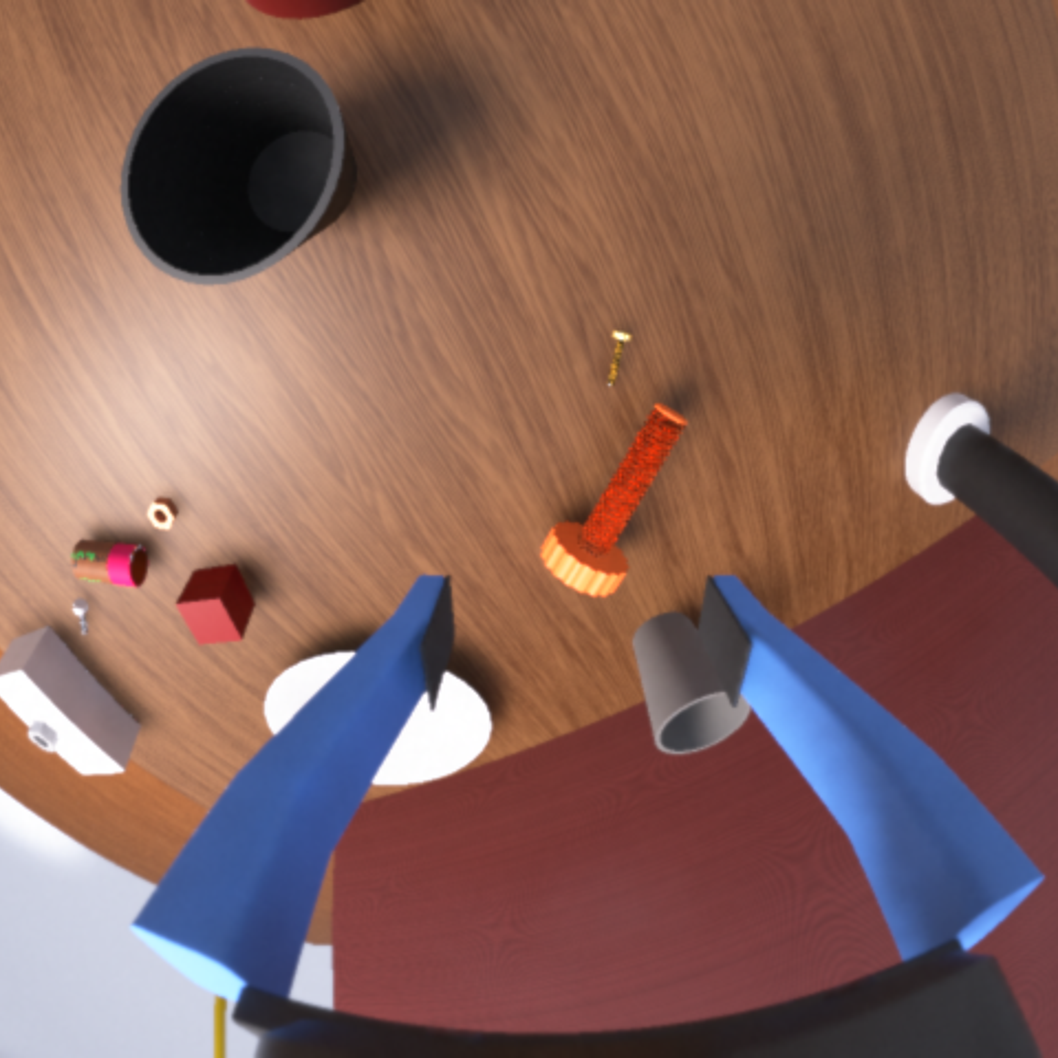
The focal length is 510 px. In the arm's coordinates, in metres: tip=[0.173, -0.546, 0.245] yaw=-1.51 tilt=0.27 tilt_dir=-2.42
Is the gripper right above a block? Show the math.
Block: at (217, 605)
Where the gripper would land: (515, 412)
Error right in the image ~ -0.180 m
Error up in the image ~ -0.082 m
Image right, in the arm's axes = (cos(yaw), sin(yaw)) = (cos(-1.51), sin(-1.51)) = (0.061, -0.998)
Image up, in the arm's axes = (-sin(yaw), cos(yaw)) = (0.998, 0.061)
Move = error right * image right + error up * image up = -0.180 * (0.061, -0.998) + (-0.082) * (0.998, 0.061) = (-0.093, 0.175) m
Target = tip + move = (0.173, -0.546) + (-0.093, 0.175) = (0.080, -0.371) m
Length of the move = sqrt((-0.093)**2 + 0.175**2) = 0.198 m
Lined up (within 0.02 m)? 0.198 >= 0.02, so no
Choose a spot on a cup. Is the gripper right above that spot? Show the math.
Cup: at (682, 684)
Where the gripper would land: (515, 412)
Error right in the image ~ 0.090 m
Error up in the image ~ -0.150 m
Image right, in the arm's axes = (cos(yaw), sin(yaw)) = (cos(-1.51), sin(-1.51)) = (0.061, -0.998)
Image up, in the arm's axes = (-sin(yaw), cos(yaw)) = (0.998, 0.061)
Move = error right * image right + error up * image up = 0.090 * (0.061, -0.998) + (-0.150) * (0.998, 0.061) = (-0.144, -0.099) m
Target = tip + move = (0.173, -0.546) + (-0.144, -0.099) = (0.029, -0.645) m
Length of the move = sqrt((-0.144)**2 + (-0.099)**2) = 0.175 m
Lined up (within 0.02 m)? 0.175 >= 0.02, so no
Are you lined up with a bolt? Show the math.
Bolt: at (618, 353)
Where the gripper would land: (515, 412)
Error right in the image ~ 0.051 m
Error up in the image ~ 0.032 m
Image right, in the arm's axes = (cos(yaw), sin(yaw)) = (cos(-1.51), sin(-1.51)) = (0.061, -0.998)
Image up, in the arm's axes = (-sin(yaw), cos(yaw)) = (0.998, 0.061)
Move = error right * image right + error up * image up = 0.051 * (0.061, -0.998) + 0.032 * (0.998, 0.061) = (0.035, -0.049) m
Target = tip + move = (0.173, -0.546) + (0.035, -0.049) = (0.208, -0.595) m
Length of the move = sqrt(0.035**2 + (-0.049)**2) = 0.060 m
Lined up (within 0.02 m)? 0.060 >= 0.02, so no
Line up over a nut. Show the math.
Nut: at (159, 516)
Where the gripper would land: (515, 412)
Error right in the image ~ -0.217 m
Error up in the image ~ -0.037 m
Image right, in the arm's axes = (cos(yaw), sin(yaw)) = (cos(-1.51), sin(-1.51)) = (0.061, -0.998)
Image up, in the arm's axes = (-sin(yaw), cos(yaw)) = (0.998, 0.061)
Move = error right * image right + error up * image up = -0.217 * (0.061, -0.998) + (-0.037) * (0.998, 0.061) = (-0.050, 0.214) m
Target = tip + move = (0.173, -0.546) + (-0.050, 0.214) = (0.123, -0.332) m
Length of the move = sqrt((-0.050)**2 + 0.214**2) = 0.220 m
Lined up already (within 0.02 m)? 0.220 >= 0.02, so no
